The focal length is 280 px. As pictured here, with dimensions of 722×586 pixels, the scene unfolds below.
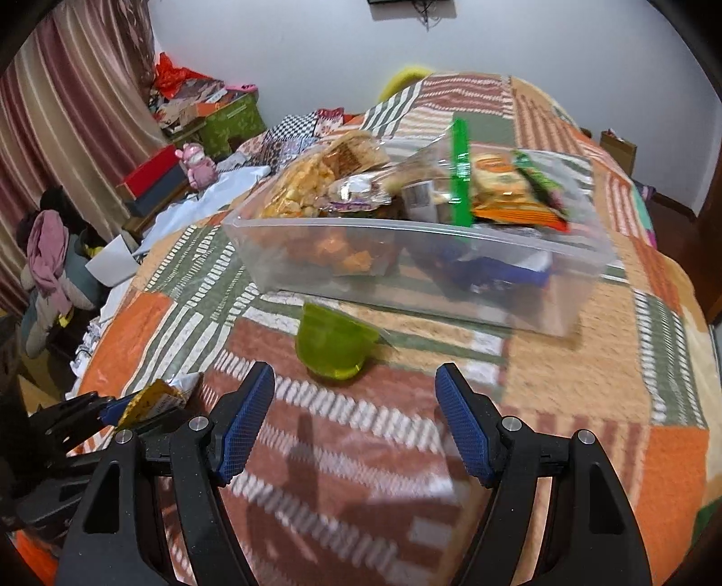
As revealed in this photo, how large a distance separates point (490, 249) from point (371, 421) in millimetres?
112

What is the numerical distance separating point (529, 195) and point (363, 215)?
0.112 metres

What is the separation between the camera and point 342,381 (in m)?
0.167

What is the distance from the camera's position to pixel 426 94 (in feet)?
1.441

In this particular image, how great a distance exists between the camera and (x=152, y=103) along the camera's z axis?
115.3 cm

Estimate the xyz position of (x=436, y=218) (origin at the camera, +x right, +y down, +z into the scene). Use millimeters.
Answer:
(51, -49, 159)

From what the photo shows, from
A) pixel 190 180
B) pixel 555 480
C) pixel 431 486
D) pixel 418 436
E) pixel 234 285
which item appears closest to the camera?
pixel 555 480

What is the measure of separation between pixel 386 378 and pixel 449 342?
0.153ft

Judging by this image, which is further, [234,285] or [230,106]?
[230,106]

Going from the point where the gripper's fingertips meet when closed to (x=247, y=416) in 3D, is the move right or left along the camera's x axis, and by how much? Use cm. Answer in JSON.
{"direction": "left", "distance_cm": 3.5}

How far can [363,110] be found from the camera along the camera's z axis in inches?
52.53

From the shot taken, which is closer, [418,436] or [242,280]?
[418,436]

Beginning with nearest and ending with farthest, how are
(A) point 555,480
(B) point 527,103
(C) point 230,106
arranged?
(A) point 555,480 < (B) point 527,103 < (C) point 230,106

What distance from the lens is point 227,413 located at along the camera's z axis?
0.076m

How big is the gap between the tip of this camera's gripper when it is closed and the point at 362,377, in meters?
0.039

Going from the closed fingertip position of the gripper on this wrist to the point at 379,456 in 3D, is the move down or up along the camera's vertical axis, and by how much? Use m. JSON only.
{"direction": "down", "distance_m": 0.047}

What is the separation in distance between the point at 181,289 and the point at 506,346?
307 millimetres

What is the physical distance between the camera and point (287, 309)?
0.217 meters

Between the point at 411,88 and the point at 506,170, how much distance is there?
19.32 inches

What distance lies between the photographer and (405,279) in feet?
0.551

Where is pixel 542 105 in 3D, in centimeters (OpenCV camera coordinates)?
(43.1, -44.0, 40.5)

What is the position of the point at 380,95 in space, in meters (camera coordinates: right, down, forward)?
(0.150, -1.117, 1.230)

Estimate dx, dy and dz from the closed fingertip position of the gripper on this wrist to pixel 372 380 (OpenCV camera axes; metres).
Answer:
(0.011, 0.012, 0.035)

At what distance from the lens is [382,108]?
18.81 inches

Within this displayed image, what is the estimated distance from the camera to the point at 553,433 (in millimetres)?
112

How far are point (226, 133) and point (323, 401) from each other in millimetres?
1625

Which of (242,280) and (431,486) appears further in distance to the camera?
(242,280)
